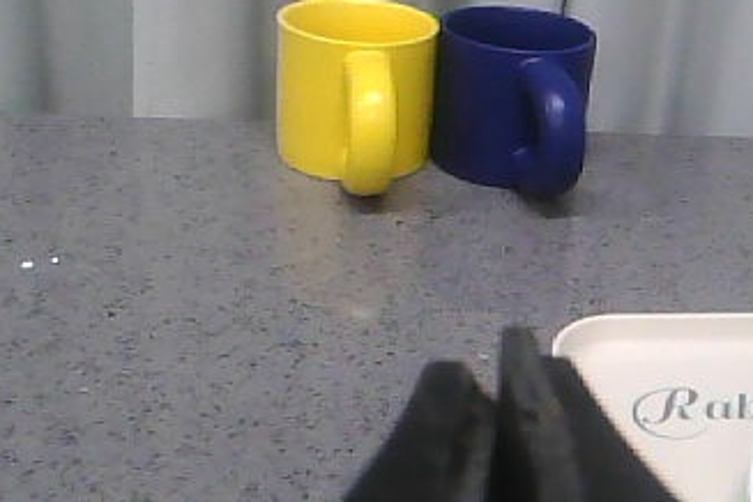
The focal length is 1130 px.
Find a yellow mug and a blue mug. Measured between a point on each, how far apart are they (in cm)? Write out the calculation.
Yellow mug: at (355, 72), depth ~ 57.1 cm
Blue mug: at (514, 67), depth ~ 59.0 cm
Offset in the image plane ~ 8.1 cm
Depth offset = 59.0 - 57.1 = 1.9 cm
Distance = sqrt(offset in the image plane**2 + depth offset**2) = sqrt(8.1**2 + 1.9**2) = 8.3 cm
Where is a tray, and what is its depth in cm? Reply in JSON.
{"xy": [691, 388], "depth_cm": 45.7}
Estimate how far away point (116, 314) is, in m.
0.472
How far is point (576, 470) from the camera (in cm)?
8.9
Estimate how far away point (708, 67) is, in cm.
71.8
